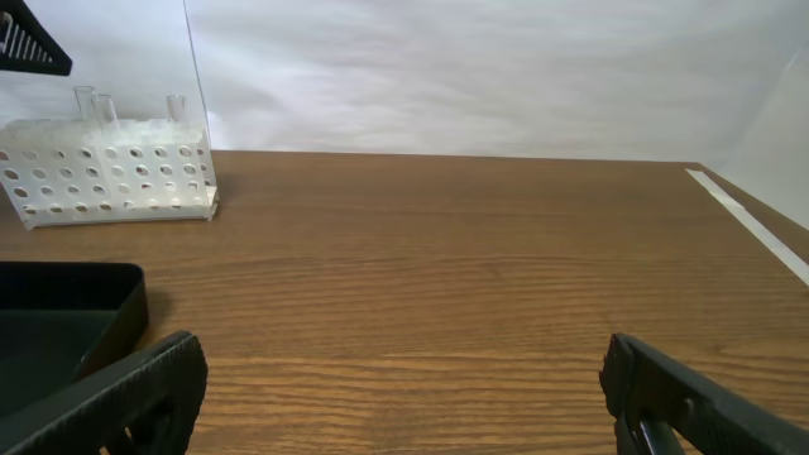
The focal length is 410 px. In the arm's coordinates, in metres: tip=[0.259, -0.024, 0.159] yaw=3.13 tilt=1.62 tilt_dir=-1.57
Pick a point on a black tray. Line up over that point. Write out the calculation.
Black tray: pixel (73, 316)
Going straight down, the gripper lands: below the image
Offset right in the image ≈ -0.261 m
Offset up in the image ≈ 0.151 m
Image right, in the arm's axes = (cos(yaw), sin(yaw)) = (cos(3.13), sin(3.13)) = (-1.000, 0.012)
Image up, in the arm's axes = (-sin(yaw), cos(yaw)) = (-0.012, -1.000)
Move = offset right × image right + offset up × image up = -0.261 × (-1.000, 0.012) + 0.151 × (-0.012, -1.000) = (0.259, -0.154) m
Target = tip + move = (0.259, -0.024) + (0.259, -0.154) = (0.518, -0.178) m
Length of the move = √(0.259² + (-0.154)²) = 0.301 m
Lined up before the move (within 0.02 m)? 0.301 ≥ 0.02, so no
